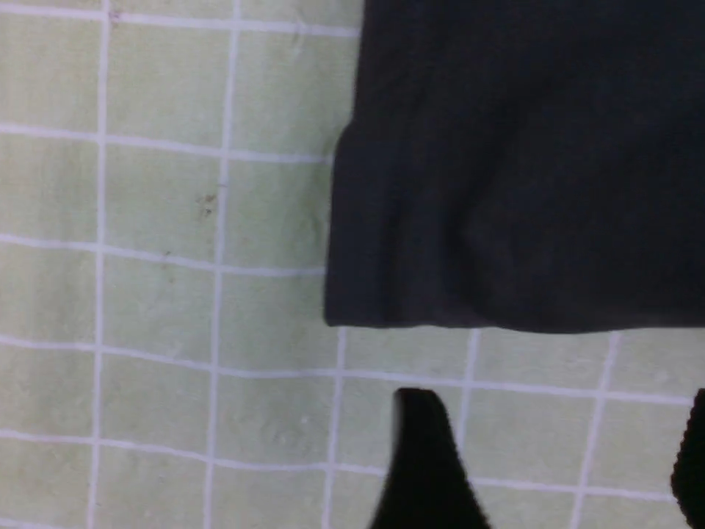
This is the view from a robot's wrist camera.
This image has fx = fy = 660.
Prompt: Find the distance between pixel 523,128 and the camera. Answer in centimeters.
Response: 21.9 centimeters.

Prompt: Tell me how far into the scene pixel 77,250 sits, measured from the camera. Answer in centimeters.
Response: 23.8 centimeters.

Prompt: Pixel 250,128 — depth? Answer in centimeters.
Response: 21.8 centimeters.

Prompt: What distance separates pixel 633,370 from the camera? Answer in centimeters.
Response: 24.5 centimeters.

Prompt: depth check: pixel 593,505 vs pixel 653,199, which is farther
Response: Pixel 593,505.

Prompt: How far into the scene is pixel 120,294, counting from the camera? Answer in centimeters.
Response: 24.1 centimeters.

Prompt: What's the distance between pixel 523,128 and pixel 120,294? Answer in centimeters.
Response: 15.3 centimeters.

